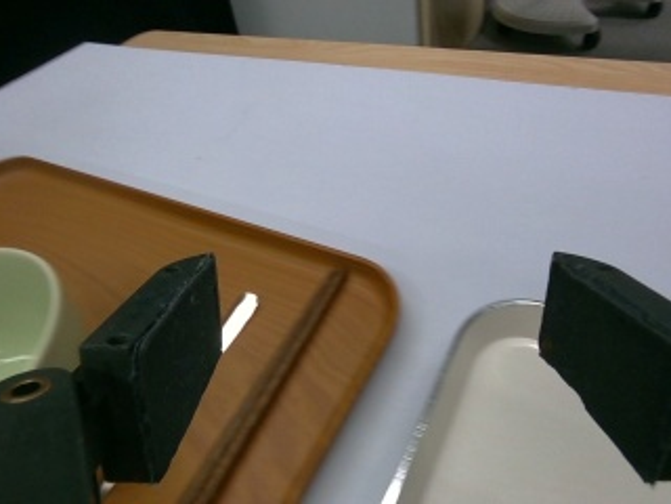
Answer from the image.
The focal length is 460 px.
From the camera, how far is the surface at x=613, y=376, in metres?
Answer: 0.077 m
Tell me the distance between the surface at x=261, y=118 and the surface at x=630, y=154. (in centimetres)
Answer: 27.3 cm
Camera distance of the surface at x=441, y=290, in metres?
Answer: 0.227 m
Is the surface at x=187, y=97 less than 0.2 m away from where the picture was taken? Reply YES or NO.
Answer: NO
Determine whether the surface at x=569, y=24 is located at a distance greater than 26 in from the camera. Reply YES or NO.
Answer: YES
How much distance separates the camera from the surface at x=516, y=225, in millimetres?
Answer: 249 mm
